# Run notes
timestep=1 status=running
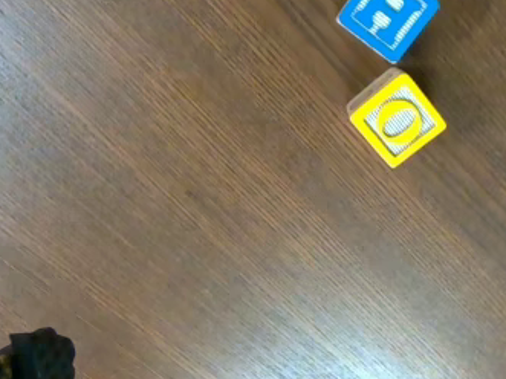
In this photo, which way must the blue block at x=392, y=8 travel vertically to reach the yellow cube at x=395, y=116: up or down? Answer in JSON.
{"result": "down"}
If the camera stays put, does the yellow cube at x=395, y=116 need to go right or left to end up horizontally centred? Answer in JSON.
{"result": "left"}
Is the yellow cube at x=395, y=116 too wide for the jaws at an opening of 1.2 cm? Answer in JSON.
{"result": true}
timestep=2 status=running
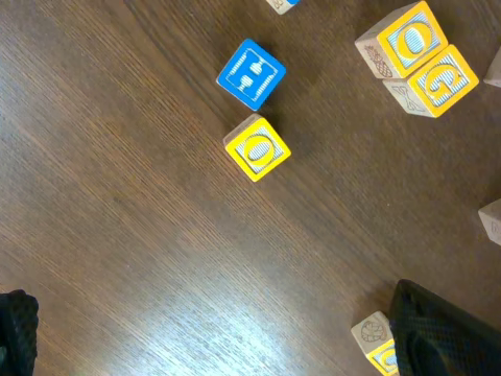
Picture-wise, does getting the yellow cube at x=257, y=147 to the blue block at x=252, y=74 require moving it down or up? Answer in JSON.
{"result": "up"}
